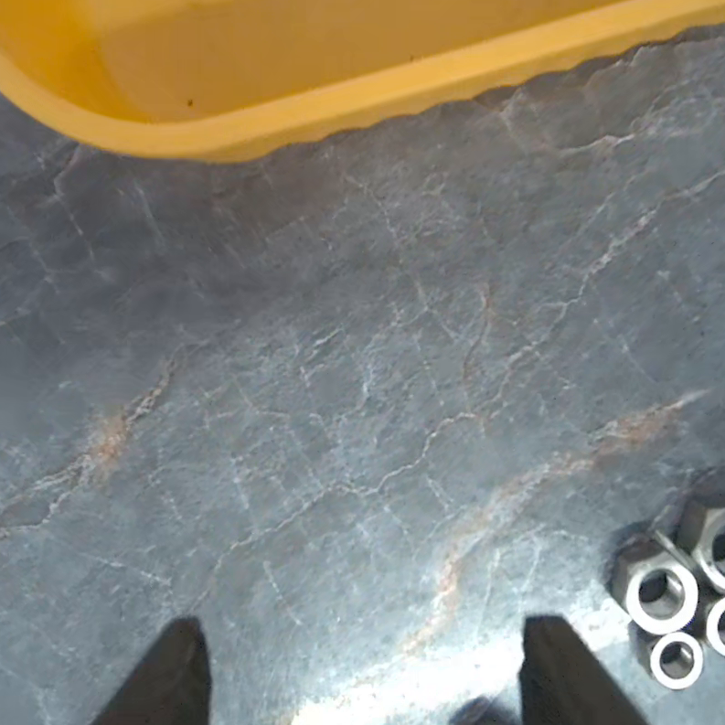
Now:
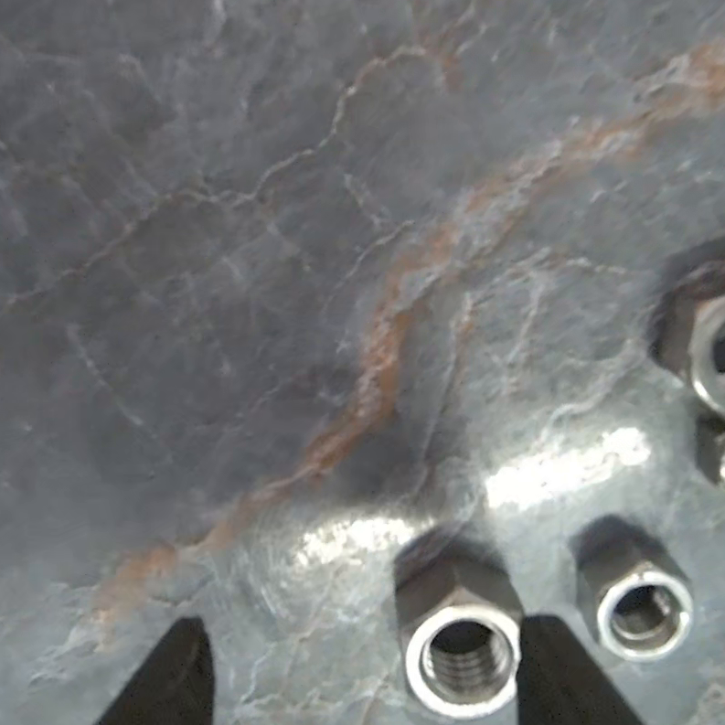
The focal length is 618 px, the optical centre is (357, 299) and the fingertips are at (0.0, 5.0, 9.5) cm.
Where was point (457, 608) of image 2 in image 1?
out of view
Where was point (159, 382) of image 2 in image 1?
[315, 598]
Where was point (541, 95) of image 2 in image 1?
[537, 439]
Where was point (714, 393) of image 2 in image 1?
[642, 618]
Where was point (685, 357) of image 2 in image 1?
[624, 594]
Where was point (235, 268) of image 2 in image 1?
[364, 530]
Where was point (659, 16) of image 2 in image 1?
[599, 401]
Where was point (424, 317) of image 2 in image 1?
[472, 563]
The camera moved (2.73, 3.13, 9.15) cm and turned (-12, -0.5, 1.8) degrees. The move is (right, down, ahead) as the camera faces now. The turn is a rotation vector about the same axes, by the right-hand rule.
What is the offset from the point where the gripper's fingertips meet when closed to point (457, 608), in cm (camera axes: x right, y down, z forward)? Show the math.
Match in image 1: out of view, so can't triangulate
Depth ≈ 11.6 cm
Right of the camera ≈ 1.9 cm
Down from the camera ≈ 5.4 cm
Offset = (right, down, depth) - fingertips = (1.9, 5.4, 11.6) - (0.0, 5.0, 9.5) = (1.9, 0.4, 2.1) cm
Between the fingers? no
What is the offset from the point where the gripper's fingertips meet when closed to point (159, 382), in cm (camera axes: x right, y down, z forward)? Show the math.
Match in image 1: (315, 598)
Lens distortion: small
With the camera's turn undone = (315, 598) rotated by (12, 0.5, -1.8) degrees = (330, 452)
Parallax in x = 330 - 159 = 171 px
Pixels from centre = 330 - 357 = -27 px
Depth = (focal length × move right - pixels from centre × move ahead) / parallax = (618 × 2.73 - (-27) × 9.15) / 171 = (1687.14 - (-247.05)) / 171 = 1934.19 / 171 = 11.3 cm
Right of the camera = (x - centre x) × depth / focal length = (159 - 357) × 11.3 / 618 = -3.6 cm
Down from the camera = (y - centre y) × depth / focal length = (382 - 299) × 11.3 / 618 = 1.5 cm
Offset = (right, down, depth) - fingertips = (-3.6, 1.5, 11.3) - (0.0, 5.0, 9.5) = (-3.6, -3.5, 1.8) cm
Between the fingers? no
